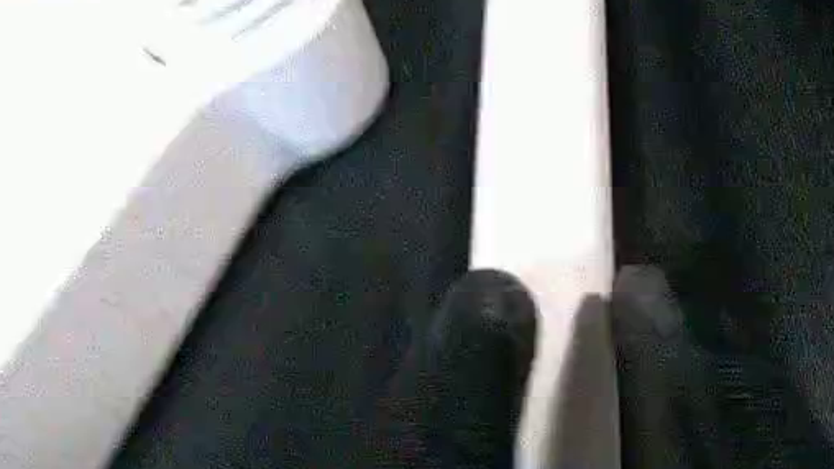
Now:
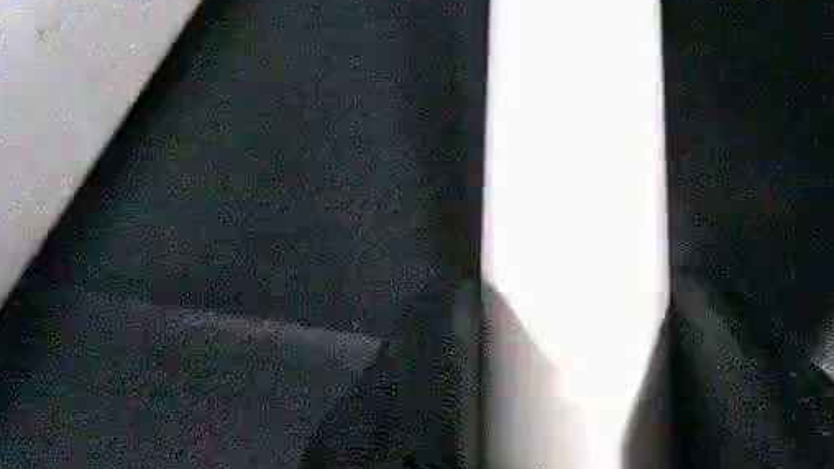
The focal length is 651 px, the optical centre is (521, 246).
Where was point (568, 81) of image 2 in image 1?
[507, 263]
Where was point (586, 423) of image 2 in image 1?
out of view
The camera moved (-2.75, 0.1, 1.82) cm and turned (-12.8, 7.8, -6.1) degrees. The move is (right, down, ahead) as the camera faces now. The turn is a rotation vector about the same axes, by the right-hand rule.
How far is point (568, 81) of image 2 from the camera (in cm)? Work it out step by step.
Match in image 1: (507, 263)
Lens distortion: small
Without the rotation = (507, 263) rotated by (12.8, -7.8, 6.1) degrees = (422, 109)
Shift in x = 422 − 568 = -146 px
Pixels from centre = 422 − 521 = -99 px
Depth = (focal length × move right − pixels from centre × move ahead) / shift = (651 × (-2.75) − (-99) × 1.82) / (-146) = (-1790.25 − (-180.18)) / (-146) = -1610.07 / (-146) = 11.0 cm
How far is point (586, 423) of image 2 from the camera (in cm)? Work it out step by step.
Match in image 1: out of view, so can't triangulate
Depth by eye ≈ 9.3 cm
